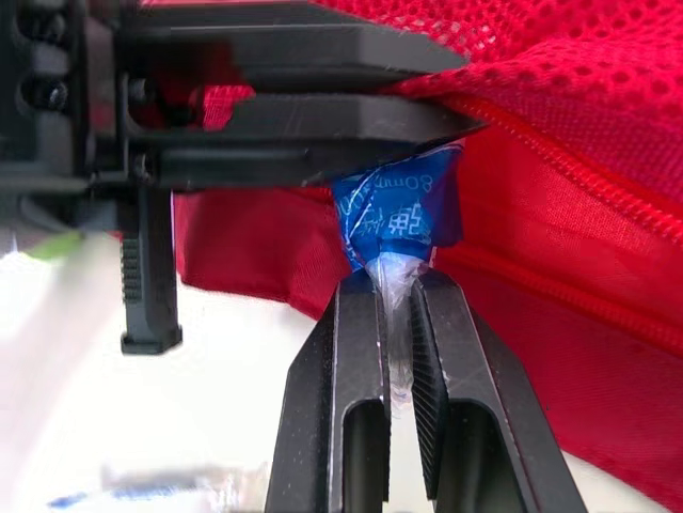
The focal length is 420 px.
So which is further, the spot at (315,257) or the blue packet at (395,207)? The spot at (315,257)
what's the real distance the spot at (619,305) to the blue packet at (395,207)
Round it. 7 centimeters
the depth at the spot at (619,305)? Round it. 11 centimeters
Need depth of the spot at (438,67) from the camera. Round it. 7 centimeters
